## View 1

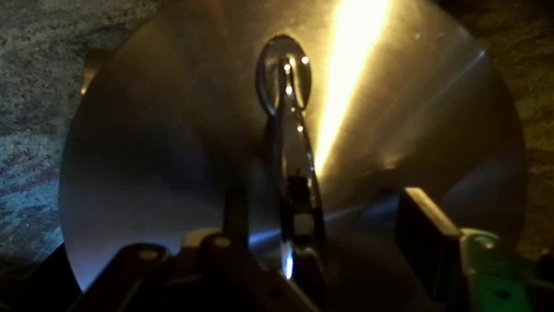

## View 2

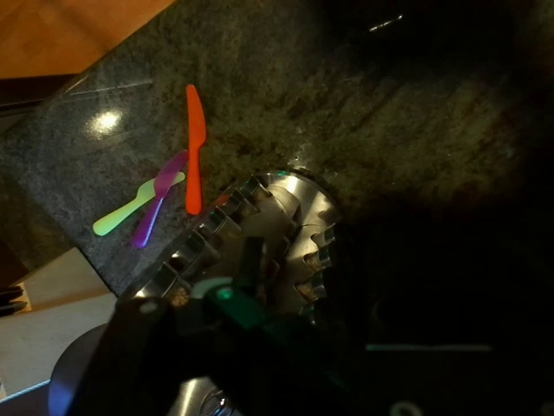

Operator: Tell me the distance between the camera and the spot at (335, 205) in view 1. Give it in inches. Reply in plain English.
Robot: It's 7.0 inches away.
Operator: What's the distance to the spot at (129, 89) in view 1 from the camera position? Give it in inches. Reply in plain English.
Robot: Approximately 6.4 inches.
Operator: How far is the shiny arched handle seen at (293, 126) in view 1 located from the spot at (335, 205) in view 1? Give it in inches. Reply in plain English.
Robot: It comes to 1.5 inches.
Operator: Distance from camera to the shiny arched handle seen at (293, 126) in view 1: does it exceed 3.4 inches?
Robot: Yep
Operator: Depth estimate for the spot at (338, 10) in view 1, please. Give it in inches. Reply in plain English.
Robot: 6.4 inches.
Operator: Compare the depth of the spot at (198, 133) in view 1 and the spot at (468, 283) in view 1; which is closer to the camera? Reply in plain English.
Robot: The spot at (468, 283) in view 1, by the look of it.
